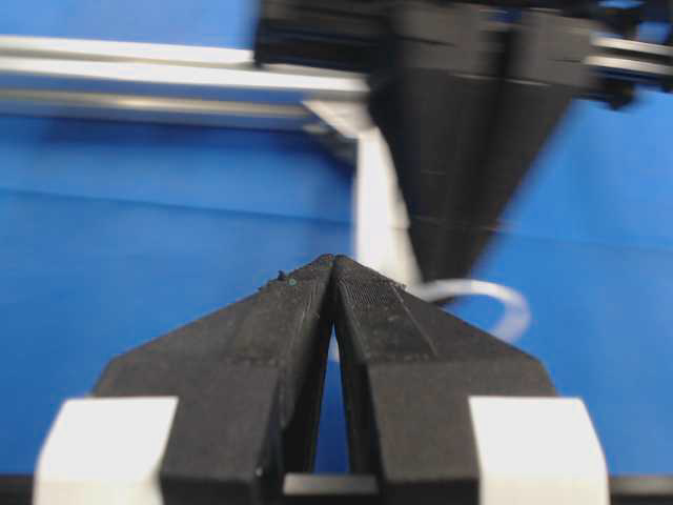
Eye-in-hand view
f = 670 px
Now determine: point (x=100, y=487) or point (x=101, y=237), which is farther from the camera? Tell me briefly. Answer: Point (x=101, y=237) is farther.
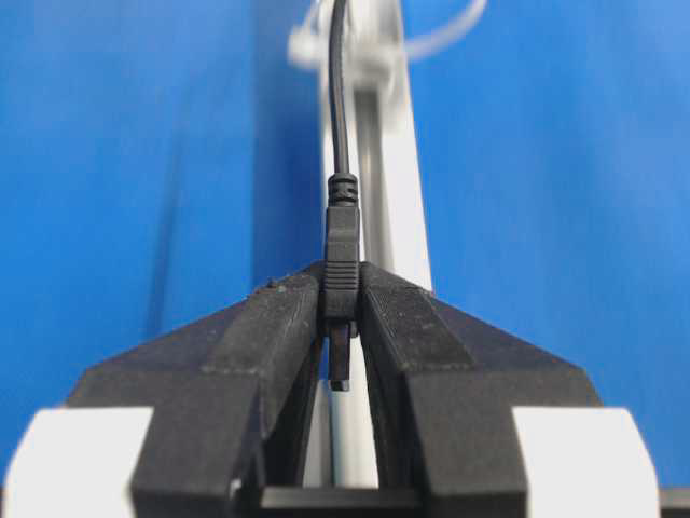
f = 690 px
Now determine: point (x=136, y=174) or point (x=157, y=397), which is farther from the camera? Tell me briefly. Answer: Point (x=136, y=174) is farther.
